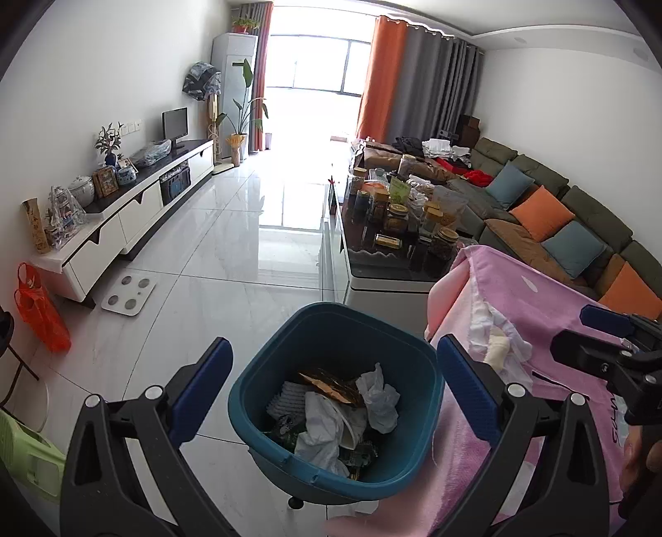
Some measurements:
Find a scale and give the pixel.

[129, 290]

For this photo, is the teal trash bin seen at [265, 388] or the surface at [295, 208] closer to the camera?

the teal trash bin seen at [265, 388]

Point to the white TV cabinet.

[124, 223]

